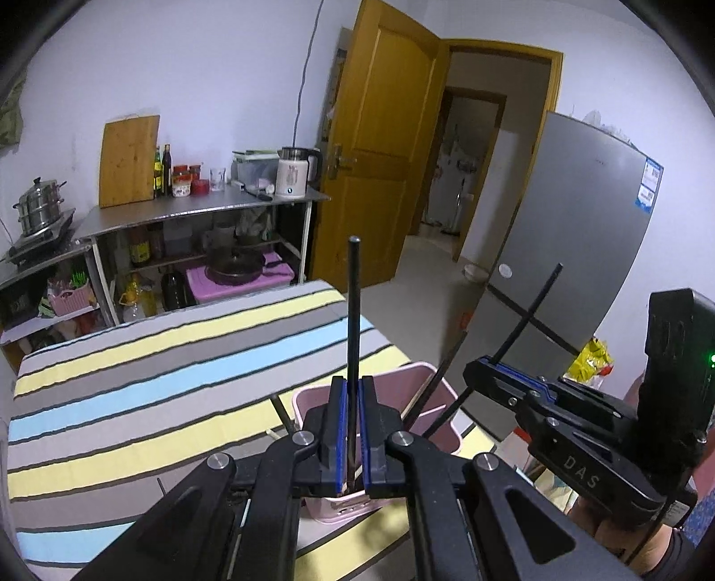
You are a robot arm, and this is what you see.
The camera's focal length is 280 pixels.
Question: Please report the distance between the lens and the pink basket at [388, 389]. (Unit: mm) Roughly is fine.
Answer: 272 millimetres

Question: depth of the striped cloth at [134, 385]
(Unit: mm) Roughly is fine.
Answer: 309 millimetres

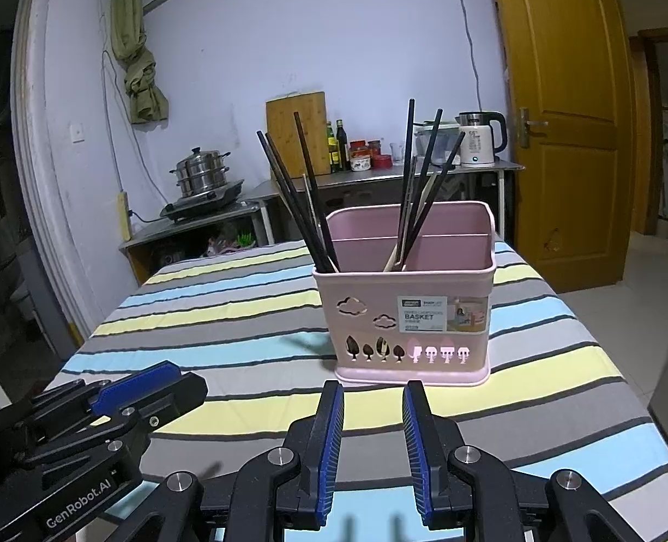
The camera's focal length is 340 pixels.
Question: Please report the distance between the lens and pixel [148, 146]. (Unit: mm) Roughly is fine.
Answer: 1636 millimetres

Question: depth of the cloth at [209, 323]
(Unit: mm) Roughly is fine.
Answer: 459 millimetres

